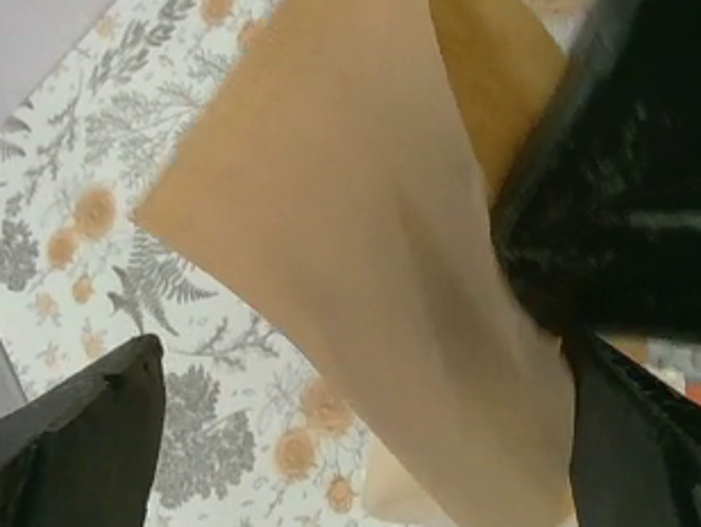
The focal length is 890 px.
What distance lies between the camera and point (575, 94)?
0.109 m

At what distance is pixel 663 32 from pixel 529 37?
0.091 ft

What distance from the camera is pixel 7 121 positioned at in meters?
0.708

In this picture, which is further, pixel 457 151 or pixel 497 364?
pixel 497 364

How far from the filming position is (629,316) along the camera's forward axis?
138mm

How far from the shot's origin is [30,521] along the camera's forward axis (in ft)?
0.302

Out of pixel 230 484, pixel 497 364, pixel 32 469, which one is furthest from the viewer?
pixel 230 484

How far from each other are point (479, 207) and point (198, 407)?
48.2cm

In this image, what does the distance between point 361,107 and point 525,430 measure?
70 millimetres

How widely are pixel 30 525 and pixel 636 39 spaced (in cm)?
8.4

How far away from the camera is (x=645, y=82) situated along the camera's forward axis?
0.108 meters

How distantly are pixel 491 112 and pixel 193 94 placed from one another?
515mm

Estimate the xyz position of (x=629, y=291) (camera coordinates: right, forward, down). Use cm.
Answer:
(4.3, 13.5, 0.4)

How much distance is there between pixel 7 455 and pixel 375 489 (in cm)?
30.4

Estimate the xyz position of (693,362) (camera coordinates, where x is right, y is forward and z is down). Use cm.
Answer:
(17.3, 44.6, 5.0)

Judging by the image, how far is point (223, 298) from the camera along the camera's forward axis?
0.590m

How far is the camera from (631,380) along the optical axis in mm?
118

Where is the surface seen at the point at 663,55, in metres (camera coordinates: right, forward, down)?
(0.037, 0.103, -0.025)

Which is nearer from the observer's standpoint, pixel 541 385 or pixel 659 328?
pixel 659 328

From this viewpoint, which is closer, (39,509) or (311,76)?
(39,509)

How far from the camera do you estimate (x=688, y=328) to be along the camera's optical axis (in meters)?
0.131

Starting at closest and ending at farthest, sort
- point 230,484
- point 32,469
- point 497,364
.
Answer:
point 32,469
point 497,364
point 230,484

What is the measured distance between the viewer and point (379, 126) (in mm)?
129
